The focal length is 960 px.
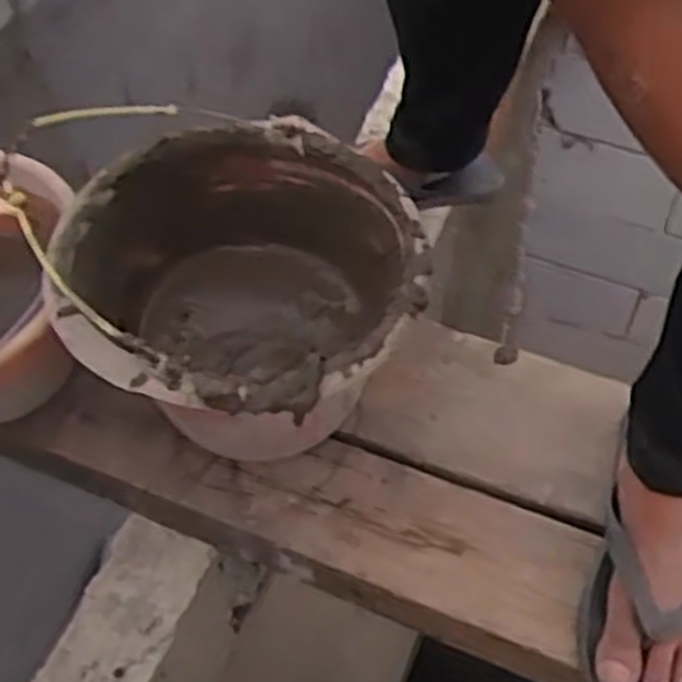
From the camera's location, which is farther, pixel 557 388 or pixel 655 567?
pixel 557 388

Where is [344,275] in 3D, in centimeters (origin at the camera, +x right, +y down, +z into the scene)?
(0.3, -6.0, 87.1)

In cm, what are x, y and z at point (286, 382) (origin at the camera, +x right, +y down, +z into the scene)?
(-3.9, 2.9, 68.5)

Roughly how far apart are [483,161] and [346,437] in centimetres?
45.8

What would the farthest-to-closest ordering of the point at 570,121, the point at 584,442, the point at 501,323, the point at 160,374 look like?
the point at 501,323, the point at 570,121, the point at 584,442, the point at 160,374

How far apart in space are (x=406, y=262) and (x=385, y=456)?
20.1 centimetres

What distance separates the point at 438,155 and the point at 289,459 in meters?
0.343

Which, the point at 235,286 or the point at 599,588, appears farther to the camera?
the point at 235,286

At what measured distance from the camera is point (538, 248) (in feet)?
7.843

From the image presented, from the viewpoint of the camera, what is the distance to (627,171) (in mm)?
2103

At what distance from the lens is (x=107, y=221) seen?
0.820m

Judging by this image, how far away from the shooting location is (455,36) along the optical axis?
853 millimetres

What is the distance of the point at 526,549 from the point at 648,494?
109 millimetres

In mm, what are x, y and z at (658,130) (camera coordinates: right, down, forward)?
(111, -73, 334)

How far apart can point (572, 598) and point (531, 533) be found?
63 mm

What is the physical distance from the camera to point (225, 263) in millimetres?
901

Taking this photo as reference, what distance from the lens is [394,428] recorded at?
0.880m

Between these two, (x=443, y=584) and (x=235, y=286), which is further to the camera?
(x=235, y=286)

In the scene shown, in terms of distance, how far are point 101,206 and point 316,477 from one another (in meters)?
0.301

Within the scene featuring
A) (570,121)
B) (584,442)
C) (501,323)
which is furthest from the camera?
(501,323)

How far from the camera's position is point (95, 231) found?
808 millimetres

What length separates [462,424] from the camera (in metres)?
0.881

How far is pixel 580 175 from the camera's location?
2.132m
